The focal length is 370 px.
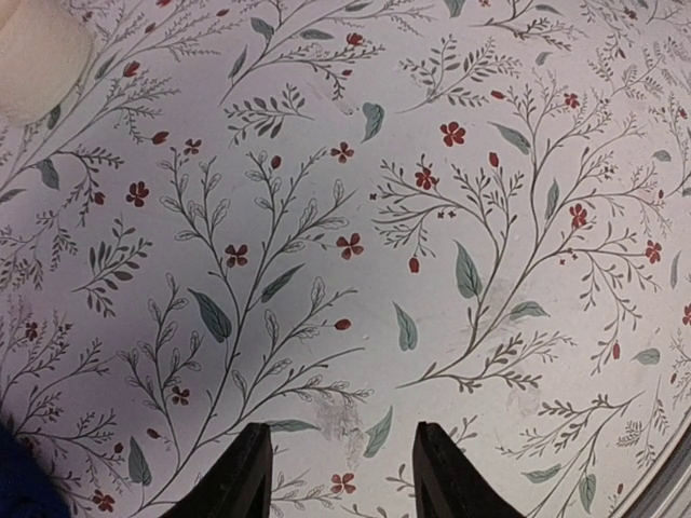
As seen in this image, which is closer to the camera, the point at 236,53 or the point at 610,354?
the point at 610,354

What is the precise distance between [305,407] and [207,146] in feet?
0.530

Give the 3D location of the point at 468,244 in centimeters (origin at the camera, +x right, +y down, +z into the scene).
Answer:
(7.0, -0.5, 19.7)

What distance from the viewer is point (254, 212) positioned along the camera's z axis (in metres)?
0.201

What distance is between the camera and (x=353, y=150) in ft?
0.675

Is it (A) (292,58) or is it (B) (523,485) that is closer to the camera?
(B) (523,485)

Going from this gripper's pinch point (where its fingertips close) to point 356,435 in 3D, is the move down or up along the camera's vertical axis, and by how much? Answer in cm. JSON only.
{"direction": "down", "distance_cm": 4.5}

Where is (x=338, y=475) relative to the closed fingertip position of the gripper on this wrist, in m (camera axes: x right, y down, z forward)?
(-0.002, 0.070, 0.083)

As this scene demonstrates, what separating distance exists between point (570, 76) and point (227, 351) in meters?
0.299

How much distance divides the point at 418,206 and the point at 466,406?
114mm

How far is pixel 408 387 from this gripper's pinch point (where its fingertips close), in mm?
100

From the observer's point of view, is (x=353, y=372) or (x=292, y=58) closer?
(x=353, y=372)

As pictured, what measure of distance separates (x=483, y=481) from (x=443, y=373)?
126mm

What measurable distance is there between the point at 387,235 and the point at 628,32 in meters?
0.315

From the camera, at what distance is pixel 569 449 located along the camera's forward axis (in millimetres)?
176

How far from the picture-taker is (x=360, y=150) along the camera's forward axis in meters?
0.206

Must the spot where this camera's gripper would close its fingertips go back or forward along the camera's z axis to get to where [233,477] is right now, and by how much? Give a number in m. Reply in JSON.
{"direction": "back", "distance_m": 0.028}

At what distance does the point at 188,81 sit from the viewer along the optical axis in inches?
8.49

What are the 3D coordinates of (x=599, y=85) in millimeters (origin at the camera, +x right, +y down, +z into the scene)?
(199, -130, 216)

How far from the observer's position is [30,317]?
19.1cm

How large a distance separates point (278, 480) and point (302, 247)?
0.132m

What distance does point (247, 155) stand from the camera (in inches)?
8.11

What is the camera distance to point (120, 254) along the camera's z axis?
7.77 inches

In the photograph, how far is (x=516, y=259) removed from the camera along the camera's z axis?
195mm

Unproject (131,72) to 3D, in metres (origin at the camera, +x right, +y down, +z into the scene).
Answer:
(-0.156, -0.134, 0.219)
